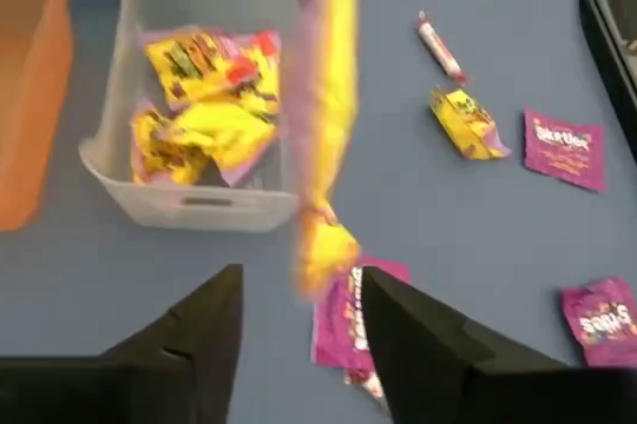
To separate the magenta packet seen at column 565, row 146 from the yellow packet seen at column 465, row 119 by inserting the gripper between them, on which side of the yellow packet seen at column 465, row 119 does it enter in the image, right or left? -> Right
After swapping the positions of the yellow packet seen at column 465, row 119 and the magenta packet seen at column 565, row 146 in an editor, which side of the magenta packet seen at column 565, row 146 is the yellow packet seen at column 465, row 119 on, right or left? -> Right
